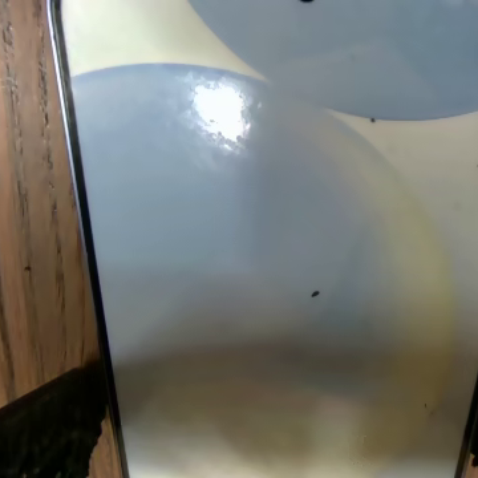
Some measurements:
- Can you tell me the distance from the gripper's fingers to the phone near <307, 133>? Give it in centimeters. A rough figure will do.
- About 6 cm.
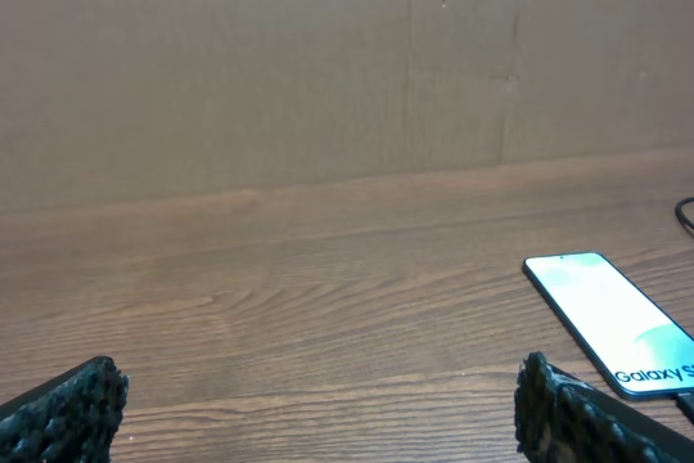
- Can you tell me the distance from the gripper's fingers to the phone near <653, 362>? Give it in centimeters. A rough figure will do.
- About 30 cm.
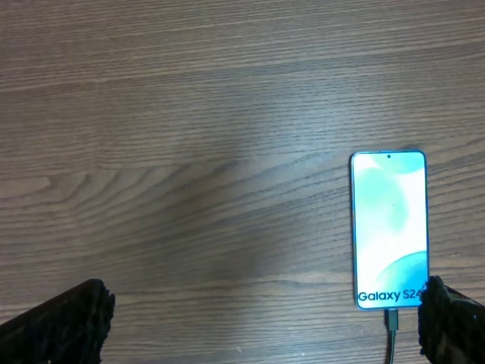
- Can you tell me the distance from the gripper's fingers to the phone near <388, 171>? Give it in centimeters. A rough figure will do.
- About 26 cm.
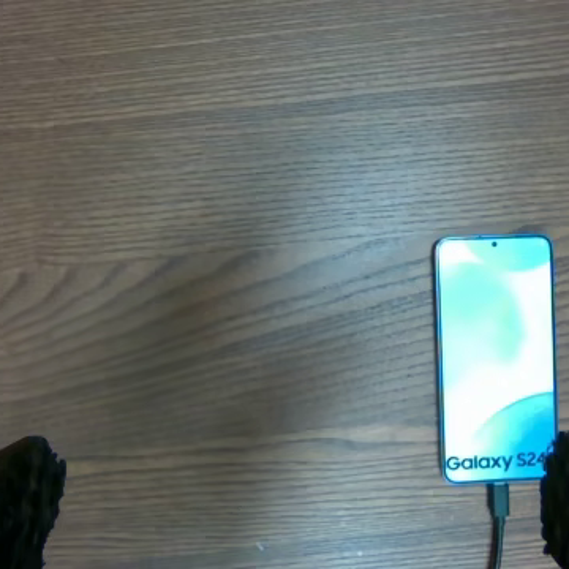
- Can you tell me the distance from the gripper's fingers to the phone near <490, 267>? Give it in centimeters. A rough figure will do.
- About 26 cm.
